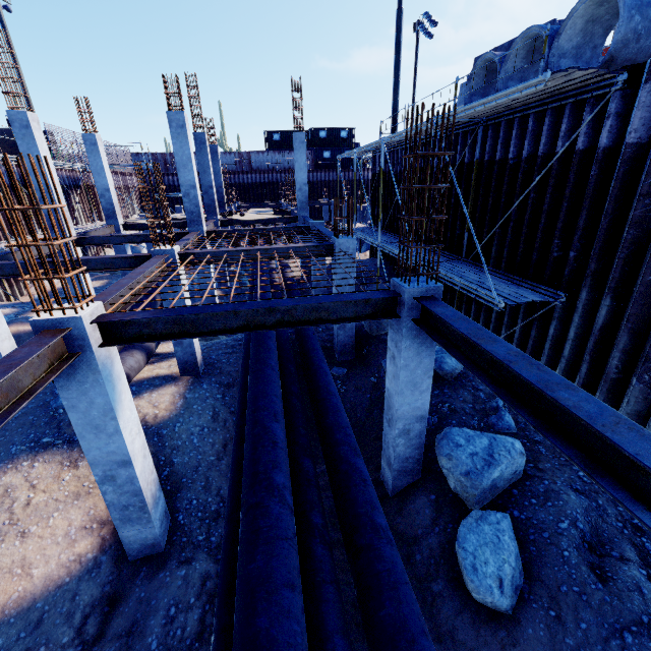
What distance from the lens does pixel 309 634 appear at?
11.1ft

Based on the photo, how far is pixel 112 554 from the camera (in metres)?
6.03

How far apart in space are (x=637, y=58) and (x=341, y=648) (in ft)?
36.1

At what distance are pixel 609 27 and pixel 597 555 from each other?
10682 millimetres

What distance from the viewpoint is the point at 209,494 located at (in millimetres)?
7086

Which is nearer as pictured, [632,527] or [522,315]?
[632,527]

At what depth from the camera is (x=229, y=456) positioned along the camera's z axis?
8.23 metres

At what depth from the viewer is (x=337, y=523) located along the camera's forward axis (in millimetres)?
6527

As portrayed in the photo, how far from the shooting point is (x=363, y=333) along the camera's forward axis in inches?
459

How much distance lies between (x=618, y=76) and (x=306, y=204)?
47.0 ft

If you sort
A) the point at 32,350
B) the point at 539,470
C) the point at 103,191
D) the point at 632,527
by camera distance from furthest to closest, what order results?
the point at 103,191
the point at 539,470
the point at 632,527
the point at 32,350

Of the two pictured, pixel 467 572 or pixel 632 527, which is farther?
pixel 632 527

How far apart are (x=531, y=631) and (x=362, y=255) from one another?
63.7 ft

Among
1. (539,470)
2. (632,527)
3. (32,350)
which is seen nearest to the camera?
(32,350)

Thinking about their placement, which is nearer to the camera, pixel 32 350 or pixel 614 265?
pixel 32 350

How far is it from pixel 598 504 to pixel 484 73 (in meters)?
12.1

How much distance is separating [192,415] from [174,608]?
4192 millimetres

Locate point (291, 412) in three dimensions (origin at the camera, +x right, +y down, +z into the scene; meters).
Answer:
(-0.70, 1.78, 6.68)

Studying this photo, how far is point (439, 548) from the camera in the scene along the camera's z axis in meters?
5.29

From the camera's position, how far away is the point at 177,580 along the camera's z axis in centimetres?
543

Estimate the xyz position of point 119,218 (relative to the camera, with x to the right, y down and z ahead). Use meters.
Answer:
(-10.83, -5.64, 17.11)

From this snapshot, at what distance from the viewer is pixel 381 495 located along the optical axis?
6.77m

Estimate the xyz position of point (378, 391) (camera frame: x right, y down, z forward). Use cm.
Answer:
(156, 192, 953)
